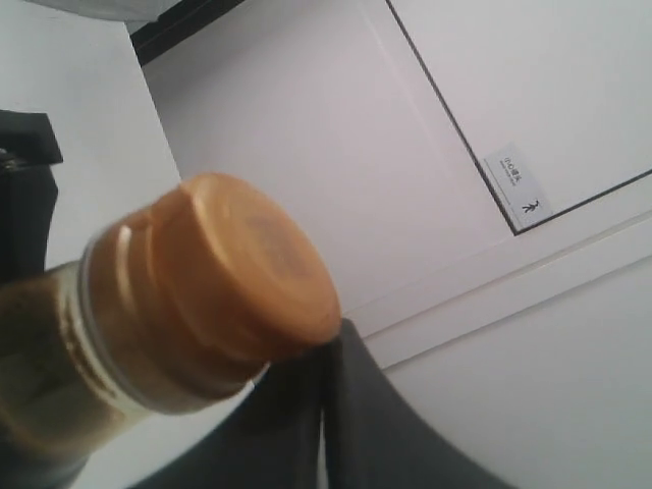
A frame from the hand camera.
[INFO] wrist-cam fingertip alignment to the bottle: 2.0 centimeters left, then 3.2 centimeters up
